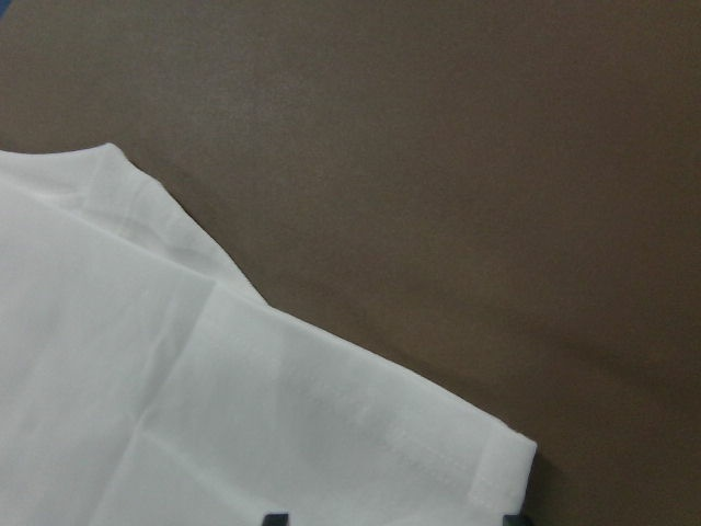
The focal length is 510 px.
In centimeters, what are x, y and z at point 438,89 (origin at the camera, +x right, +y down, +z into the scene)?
(3.3, -6.5, 19.3)

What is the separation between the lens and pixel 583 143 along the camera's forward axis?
176mm

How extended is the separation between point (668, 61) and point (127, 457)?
24.2 cm

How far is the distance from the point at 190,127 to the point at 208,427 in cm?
12.4

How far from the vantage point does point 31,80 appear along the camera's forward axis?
0.804ft

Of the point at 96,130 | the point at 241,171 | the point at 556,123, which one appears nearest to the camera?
the point at 556,123

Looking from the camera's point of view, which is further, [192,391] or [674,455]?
[192,391]

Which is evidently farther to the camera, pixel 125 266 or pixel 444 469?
pixel 125 266

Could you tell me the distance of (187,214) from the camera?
0.685 feet

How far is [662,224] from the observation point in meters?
0.164

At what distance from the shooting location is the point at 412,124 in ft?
0.632

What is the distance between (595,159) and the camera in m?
0.174

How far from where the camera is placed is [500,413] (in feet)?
0.544

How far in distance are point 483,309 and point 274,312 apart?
76mm

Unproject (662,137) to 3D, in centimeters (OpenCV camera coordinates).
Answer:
(10.4, -4.2, 16.9)

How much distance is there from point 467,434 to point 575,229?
0.253ft

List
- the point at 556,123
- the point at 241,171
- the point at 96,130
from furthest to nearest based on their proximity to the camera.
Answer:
the point at 96,130 > the point at 241,171 > the point at 556,123

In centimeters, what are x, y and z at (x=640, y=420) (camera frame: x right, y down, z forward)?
(8.9, 4.9, 15.6)

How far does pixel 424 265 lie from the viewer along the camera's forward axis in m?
0.181

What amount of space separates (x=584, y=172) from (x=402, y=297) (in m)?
0.076

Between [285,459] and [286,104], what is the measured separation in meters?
0.137

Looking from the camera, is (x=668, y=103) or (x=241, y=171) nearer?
(x=668, y=103)

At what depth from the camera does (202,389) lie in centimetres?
19.1
